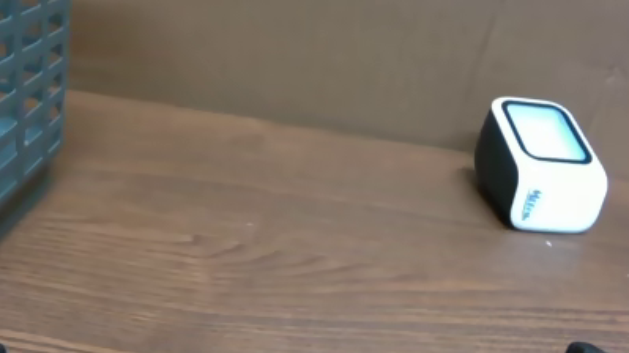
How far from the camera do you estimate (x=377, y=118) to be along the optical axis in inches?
24.80

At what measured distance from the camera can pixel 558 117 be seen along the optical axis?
522 mm

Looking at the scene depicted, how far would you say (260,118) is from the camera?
622 millimetres

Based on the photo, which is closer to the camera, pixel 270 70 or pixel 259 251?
pixel 259 251

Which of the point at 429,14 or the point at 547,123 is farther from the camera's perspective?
the point at 429,14

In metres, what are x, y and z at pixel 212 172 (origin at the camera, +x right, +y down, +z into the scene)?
(-0.099, -0.004, 0.489)

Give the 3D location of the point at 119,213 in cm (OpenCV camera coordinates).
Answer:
(-16.0, 3.0, 40.6)

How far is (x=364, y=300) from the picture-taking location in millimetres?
366

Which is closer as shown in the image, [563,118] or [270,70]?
[563,118]

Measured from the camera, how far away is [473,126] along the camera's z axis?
2.061ft

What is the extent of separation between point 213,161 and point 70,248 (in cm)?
18.1

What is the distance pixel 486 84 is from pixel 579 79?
0.101 m

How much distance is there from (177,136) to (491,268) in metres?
0.336

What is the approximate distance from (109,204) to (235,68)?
25.9 centimetres

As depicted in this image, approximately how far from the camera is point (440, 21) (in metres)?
0.574

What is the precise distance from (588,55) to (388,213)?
304 mm

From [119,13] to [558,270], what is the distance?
0.532 m

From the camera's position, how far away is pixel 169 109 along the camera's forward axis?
0.604 meters

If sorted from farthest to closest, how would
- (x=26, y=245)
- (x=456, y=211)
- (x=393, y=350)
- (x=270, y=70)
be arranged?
(x=270, y=70) > (x=456, y=211) > (x=26, y=245) > (x=393, y=350)

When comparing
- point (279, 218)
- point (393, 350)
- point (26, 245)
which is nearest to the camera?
point (393, 350)

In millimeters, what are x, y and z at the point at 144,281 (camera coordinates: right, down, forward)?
(-118, 72, 343)

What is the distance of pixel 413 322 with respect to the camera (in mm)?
356

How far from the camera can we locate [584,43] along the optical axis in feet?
1.898
